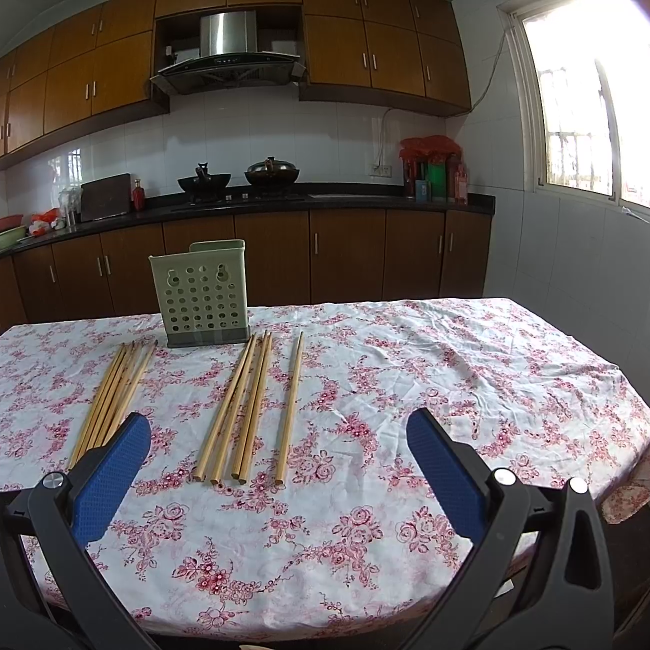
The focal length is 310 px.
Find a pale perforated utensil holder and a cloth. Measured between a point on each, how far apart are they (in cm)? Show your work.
Pale perforated utensil holder: pixel (200, 285), depth ≈ 41.2 cm
Cloth: pixel (348, 549), depth ≈ 17.2 cm
Gap in the image plane ≈ 26.4 cm
Depth gap = 41.2 - 17.2 = 24.0 cm
Straight-line distance = sqrt(gap in the image plane^2 + depth gap^2) = sqrt(26.4^2 + 24.0^2) = 35.7 cm
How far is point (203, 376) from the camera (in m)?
0.38
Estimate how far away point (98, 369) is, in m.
0.39
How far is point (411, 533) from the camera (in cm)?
17.6
